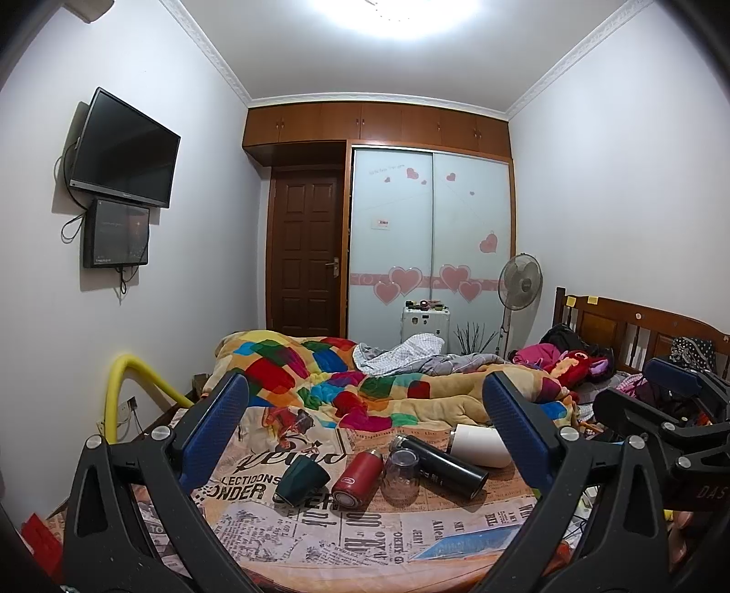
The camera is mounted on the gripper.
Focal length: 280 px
Question: What's the depth of the point at (x=258, y=219) in this frame? Report lengths in cm. Use a full sentence.
Answer: Measured from the camera, the point at (x=258, y=219) is 286 cm away.

Question: Estimate the distance between the camera and the point at (x=200, y=342). Report lengths in cm. Use a full sentence.
Answer: The distance between the camera and the point at (x=200, y=342) comes out to 176 cm.

Question: does the point at (x=231, y=107) sit closer to the lens than the point at (x=129, y=288) does
Yes or no?
Answer: no

